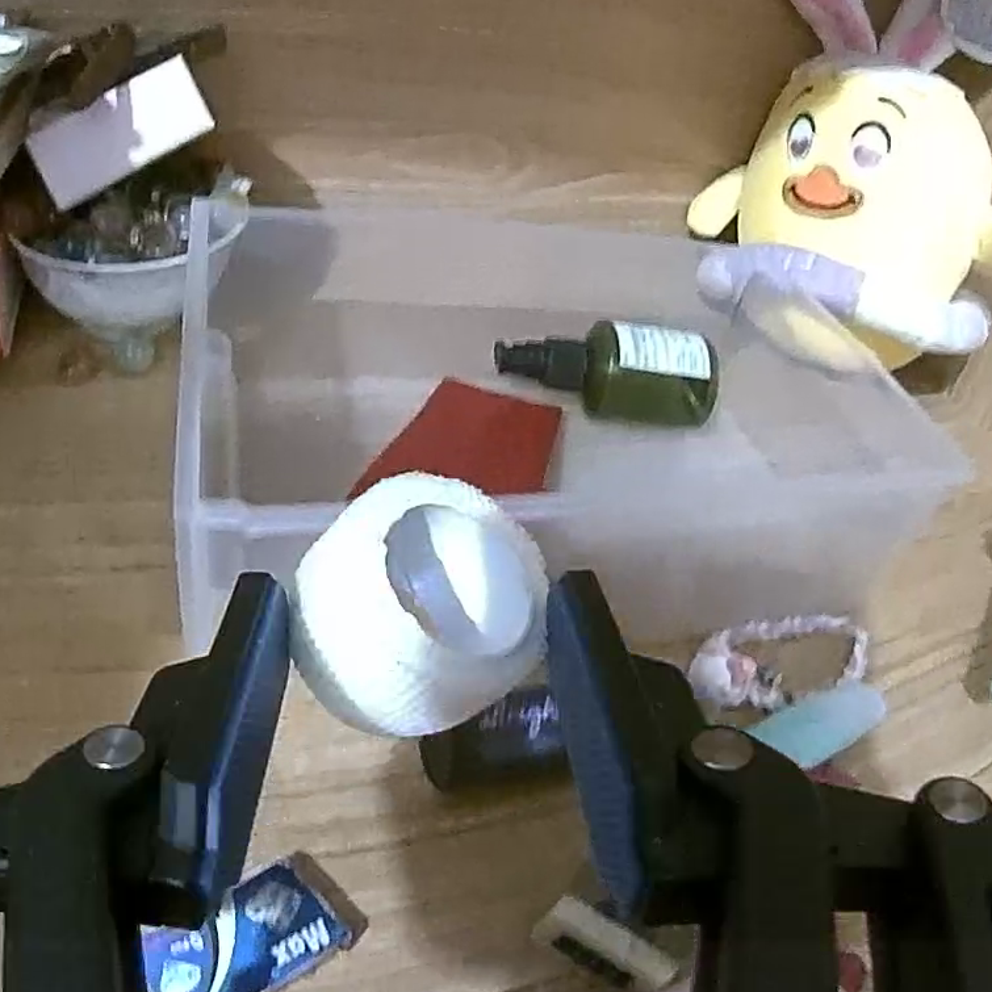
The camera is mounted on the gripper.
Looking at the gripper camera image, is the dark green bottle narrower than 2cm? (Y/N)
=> N
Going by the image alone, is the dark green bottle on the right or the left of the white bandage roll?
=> right
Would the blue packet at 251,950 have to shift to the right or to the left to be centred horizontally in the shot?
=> right
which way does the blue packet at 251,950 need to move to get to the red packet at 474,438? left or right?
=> right
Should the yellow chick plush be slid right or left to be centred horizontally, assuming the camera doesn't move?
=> left
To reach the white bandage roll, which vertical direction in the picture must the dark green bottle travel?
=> down
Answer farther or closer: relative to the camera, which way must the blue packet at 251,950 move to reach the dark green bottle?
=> farther
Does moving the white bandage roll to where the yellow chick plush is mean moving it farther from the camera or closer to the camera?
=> farther
